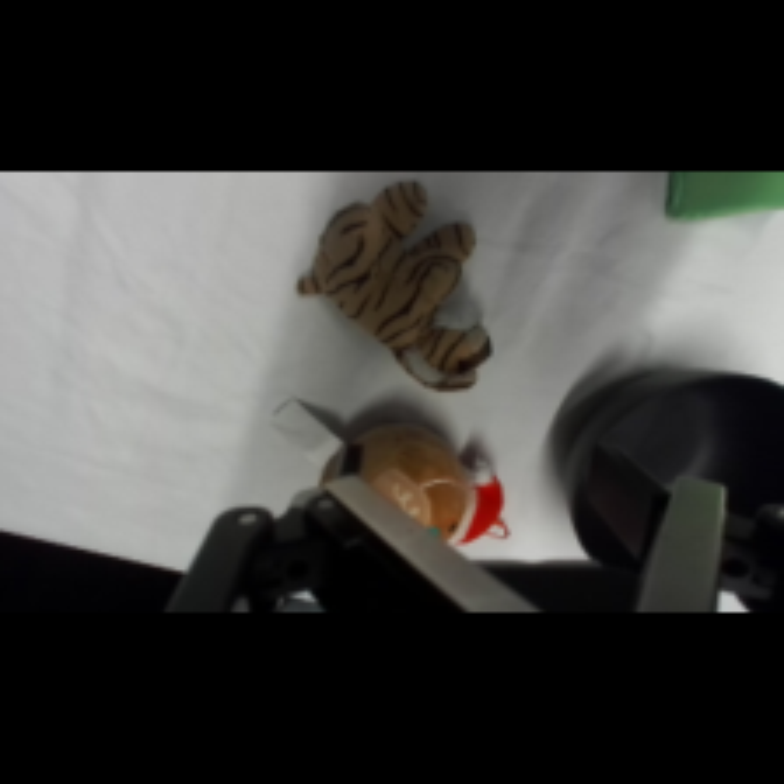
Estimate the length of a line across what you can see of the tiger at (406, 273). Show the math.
Real size: about 11.8 cm
Opposite edges: (331, 217), (486, 332)
Size in the image = sqrt((486 - 331)^2 + (332 - 217)^2) = 193 px
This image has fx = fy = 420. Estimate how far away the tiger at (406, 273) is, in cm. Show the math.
Depth = focal length * real size / size in the image = 420 * 11.8 / 193 = 25.7 cm
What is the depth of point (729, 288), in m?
0.32
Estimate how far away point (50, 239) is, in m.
0.28
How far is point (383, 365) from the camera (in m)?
0.33
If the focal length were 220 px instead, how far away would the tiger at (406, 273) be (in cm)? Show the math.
Depth = focal length * real size / size in the image = 220 * 11.8 / 193 = 13.5 cm
